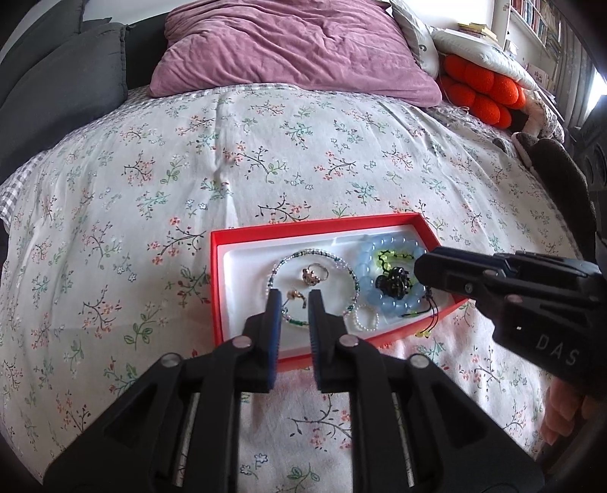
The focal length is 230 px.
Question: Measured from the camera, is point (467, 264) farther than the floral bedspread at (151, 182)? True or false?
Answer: false

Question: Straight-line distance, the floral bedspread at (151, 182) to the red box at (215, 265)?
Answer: 197mm

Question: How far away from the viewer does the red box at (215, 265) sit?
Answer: 144mm

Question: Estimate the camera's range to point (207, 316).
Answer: 167mm

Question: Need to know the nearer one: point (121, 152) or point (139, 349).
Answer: point (139, 349)

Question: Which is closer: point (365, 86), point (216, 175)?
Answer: point (216, 175)

